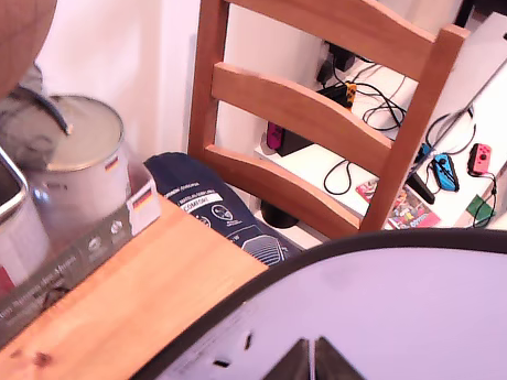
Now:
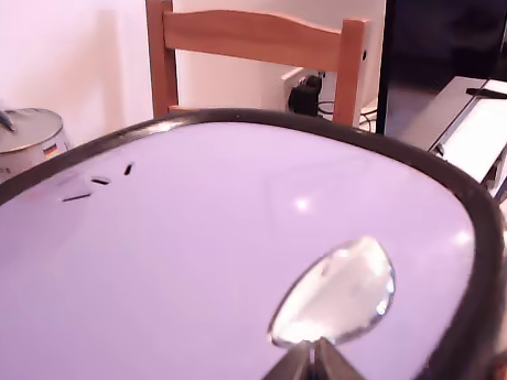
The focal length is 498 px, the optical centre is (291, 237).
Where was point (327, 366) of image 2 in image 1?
on the gripper
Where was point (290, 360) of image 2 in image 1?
on the gripper
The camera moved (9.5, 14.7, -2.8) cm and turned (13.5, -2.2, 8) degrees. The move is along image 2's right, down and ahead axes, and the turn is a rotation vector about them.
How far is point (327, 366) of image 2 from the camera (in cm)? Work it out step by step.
Match in image 1: it moves with the camera, so can't triangulate
Depth ≈ 11.2 cm
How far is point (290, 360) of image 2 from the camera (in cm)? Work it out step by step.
Match in image 1: it moves with the camera, so can't triangulate
Depth ≈ 11.5 cm
